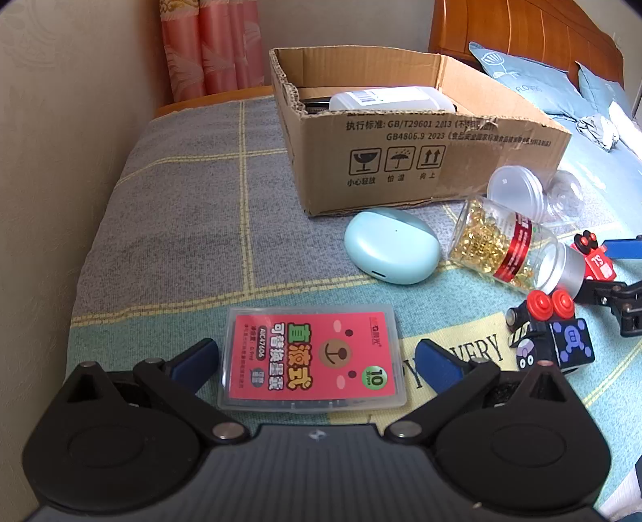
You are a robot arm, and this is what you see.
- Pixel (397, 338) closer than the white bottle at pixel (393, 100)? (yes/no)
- yes
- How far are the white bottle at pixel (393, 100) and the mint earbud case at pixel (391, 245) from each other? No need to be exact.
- roughly 96 millimeters
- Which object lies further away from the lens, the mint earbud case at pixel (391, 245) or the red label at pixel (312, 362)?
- the mint earbud case
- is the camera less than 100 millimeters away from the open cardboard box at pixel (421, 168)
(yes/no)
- no
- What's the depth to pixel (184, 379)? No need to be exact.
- roughly 99 millimeters
